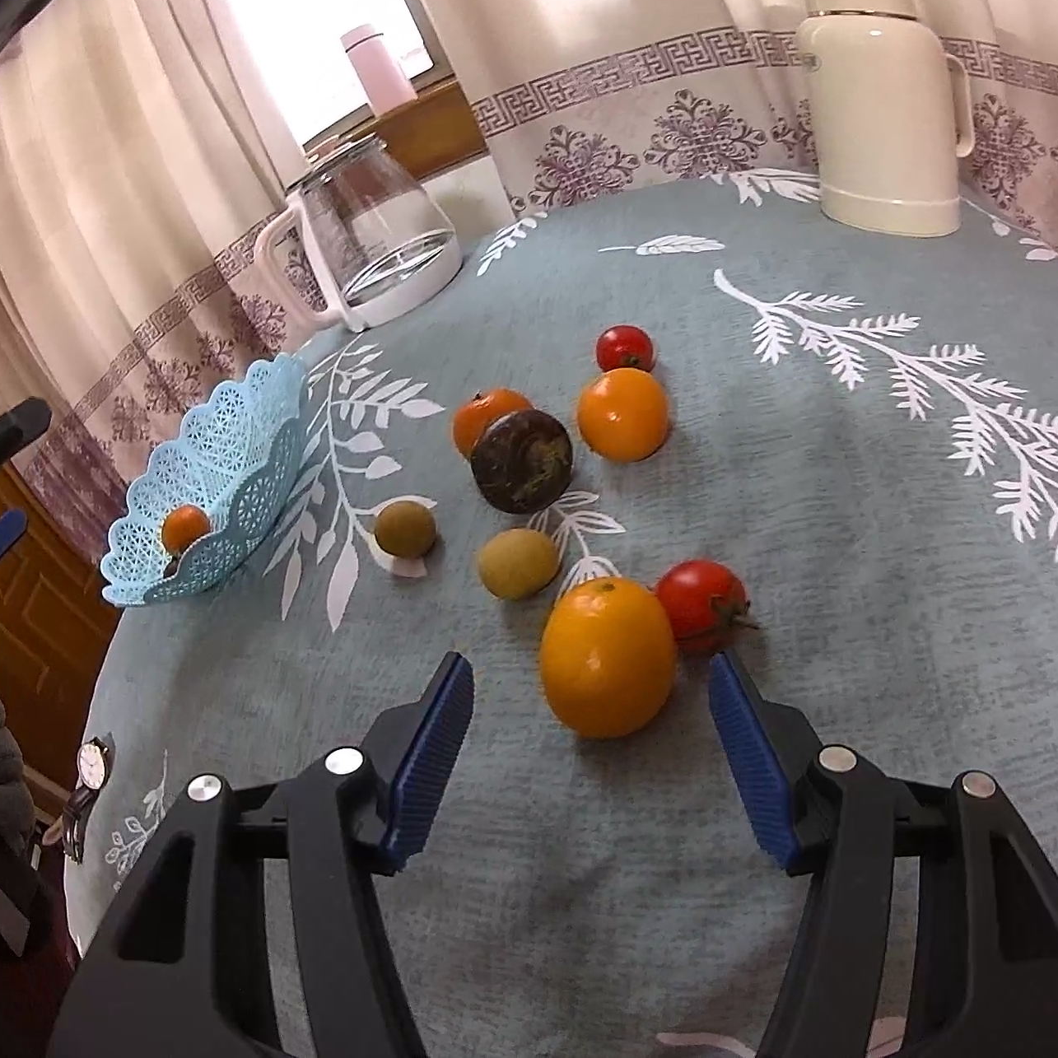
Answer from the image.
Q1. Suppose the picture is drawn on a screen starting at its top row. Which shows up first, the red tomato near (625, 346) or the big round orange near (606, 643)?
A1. the red tomato

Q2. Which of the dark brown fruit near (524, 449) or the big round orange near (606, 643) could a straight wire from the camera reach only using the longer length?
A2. the dark brown fruit

